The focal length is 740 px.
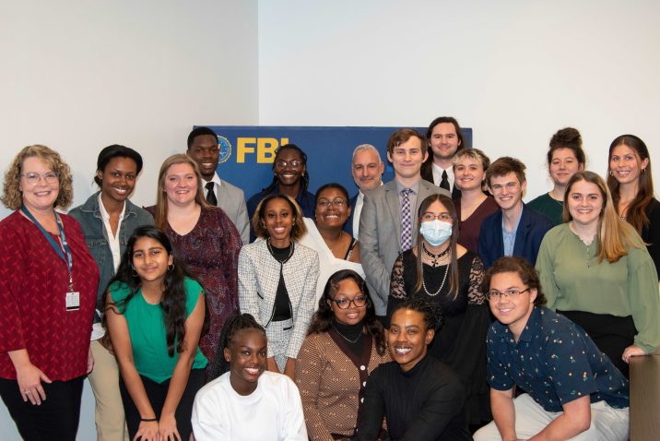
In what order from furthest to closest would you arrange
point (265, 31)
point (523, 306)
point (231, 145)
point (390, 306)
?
point (265, 31), point (231, 145), point (390, 306), point (523, 306)

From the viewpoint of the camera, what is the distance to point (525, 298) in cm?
329

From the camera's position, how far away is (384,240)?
4.43 m

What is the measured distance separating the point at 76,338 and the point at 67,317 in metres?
0.12

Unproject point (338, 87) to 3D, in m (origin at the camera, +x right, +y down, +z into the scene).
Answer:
(0.08, -1.27, 7.04)

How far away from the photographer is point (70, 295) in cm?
351

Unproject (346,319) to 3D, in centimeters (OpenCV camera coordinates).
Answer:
(8, 51, 377)

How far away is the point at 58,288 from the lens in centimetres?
347

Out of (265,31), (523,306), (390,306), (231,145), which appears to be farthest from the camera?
(265,31)

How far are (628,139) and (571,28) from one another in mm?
2197

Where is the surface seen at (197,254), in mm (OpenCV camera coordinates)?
(-741, 189, 4137)

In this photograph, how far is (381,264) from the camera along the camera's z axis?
4324 millimetres

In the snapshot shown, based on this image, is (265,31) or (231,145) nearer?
(231,145)

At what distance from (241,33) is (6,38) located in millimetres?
3220

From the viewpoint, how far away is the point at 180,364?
3.66m

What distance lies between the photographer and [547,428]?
327 cm

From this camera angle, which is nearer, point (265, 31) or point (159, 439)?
point (159, 439)

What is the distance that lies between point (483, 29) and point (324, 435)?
13.8 feet

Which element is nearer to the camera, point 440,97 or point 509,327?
point 509,327

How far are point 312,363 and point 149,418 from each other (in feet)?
2.77

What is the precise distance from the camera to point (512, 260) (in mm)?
3361

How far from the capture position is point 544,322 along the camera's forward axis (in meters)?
3.25

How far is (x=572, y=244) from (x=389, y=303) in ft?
3.28
